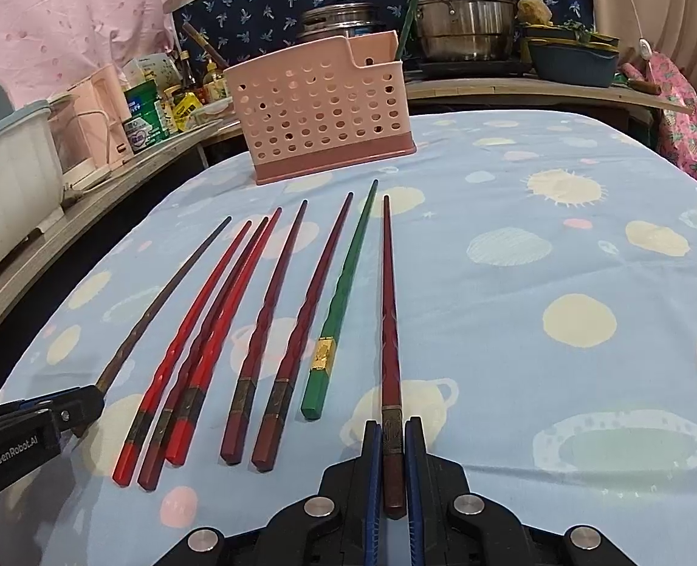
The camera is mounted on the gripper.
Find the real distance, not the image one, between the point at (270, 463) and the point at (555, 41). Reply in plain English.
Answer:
A string stretched from the point at (270, 463) to the point at (555, 41) would measure 923 mm.
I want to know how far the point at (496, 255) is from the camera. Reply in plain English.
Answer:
Seen from the camera, the point at (496, 255) lies at a depth of 197 mm.
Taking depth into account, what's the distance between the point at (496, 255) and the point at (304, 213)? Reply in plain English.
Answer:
Between the point at (496, 255) and the point at (304, 213), the distance is 165 mm.
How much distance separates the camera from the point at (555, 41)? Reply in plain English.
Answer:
The distance between the lens and the point at (555, 41) is 620 mm.
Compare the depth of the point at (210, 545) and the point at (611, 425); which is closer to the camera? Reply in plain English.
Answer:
Comparing how far the point at (210, 545) and the point at (611, 425) are from the camera, the nearer is the point at (210, 545).
